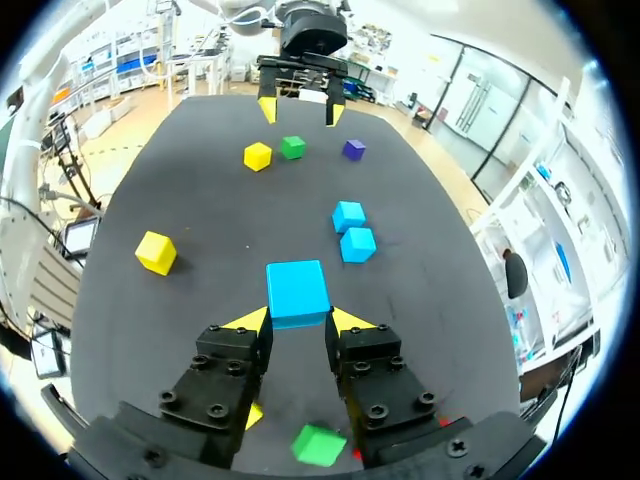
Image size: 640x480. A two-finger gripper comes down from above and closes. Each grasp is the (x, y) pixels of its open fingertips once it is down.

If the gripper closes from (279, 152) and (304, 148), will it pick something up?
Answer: Yes

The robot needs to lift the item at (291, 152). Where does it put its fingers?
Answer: [[274, 153], [309, 148]]

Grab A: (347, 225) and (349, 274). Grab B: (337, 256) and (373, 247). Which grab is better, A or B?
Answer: B

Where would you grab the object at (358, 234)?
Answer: [[326, 251], [377, 242]]

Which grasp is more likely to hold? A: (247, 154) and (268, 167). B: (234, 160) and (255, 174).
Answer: A

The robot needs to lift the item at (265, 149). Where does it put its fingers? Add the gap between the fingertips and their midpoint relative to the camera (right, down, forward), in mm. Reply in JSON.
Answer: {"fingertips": [[235, 161], [279, 160]], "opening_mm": 70, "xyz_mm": [-77, -114, 313]}

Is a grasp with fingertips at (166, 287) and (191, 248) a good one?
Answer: No

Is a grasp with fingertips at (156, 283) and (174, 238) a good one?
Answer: Yes

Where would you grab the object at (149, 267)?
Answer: [[150, 278], [172, 240]]

